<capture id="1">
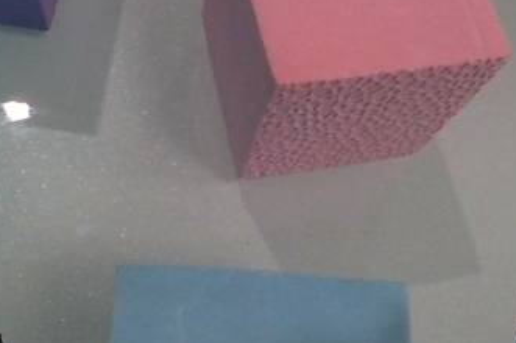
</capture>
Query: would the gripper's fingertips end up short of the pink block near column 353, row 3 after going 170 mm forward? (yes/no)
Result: No
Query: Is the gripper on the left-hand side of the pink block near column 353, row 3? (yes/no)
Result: Yes
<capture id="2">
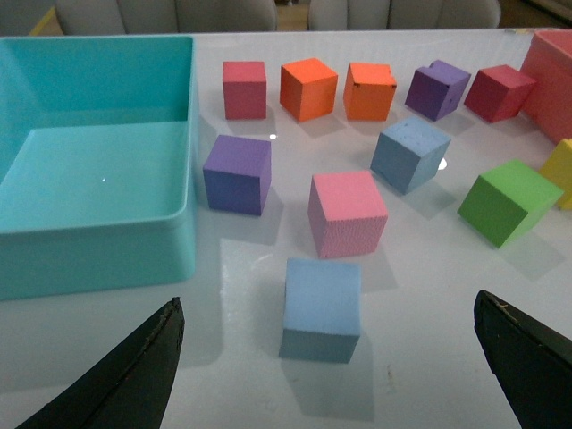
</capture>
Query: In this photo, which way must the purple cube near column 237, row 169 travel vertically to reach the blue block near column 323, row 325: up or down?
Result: Down
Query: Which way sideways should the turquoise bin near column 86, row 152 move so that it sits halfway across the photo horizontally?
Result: Right
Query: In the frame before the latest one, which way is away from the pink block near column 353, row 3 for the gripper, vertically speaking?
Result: Down
